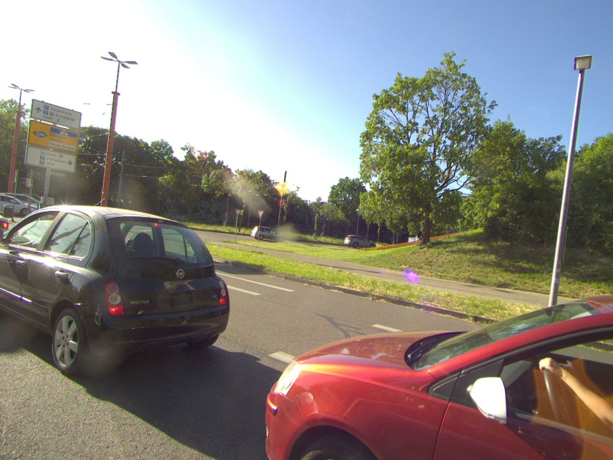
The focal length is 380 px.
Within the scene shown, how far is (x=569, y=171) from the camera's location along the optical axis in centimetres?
887

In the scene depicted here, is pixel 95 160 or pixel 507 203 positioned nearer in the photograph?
pixel 507 203

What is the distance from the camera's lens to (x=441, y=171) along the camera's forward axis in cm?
1980

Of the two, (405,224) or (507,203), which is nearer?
(507,203)

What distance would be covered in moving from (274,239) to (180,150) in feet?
142

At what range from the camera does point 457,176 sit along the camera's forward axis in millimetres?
24617

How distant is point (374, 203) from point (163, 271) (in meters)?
19.3

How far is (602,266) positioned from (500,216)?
642cm

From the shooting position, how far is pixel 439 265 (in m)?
19.5

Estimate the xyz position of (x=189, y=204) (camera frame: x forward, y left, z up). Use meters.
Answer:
(72.66, 21.72, 4.65)

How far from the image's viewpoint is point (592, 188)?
18.3 m

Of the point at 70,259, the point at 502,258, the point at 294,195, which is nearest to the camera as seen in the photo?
the point at 70,259

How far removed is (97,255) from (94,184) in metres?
69.2

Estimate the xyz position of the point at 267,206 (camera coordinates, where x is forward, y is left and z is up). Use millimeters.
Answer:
(77705, 7767, 4523)

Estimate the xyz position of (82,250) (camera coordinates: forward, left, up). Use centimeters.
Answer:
(431, 245, -22)

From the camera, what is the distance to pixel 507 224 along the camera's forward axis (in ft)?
66.6

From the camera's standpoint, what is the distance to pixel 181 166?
75.5 m

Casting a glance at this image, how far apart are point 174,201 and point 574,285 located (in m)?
69.4

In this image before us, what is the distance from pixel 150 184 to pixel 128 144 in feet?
26.0

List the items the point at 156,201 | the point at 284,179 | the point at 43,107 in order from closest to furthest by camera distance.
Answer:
the point at 43,107
the point at 284,179
the point at 156,201

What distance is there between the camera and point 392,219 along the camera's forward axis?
42.2 metres

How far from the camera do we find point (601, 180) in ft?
64.5

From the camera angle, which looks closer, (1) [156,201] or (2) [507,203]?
(2) [507,203]
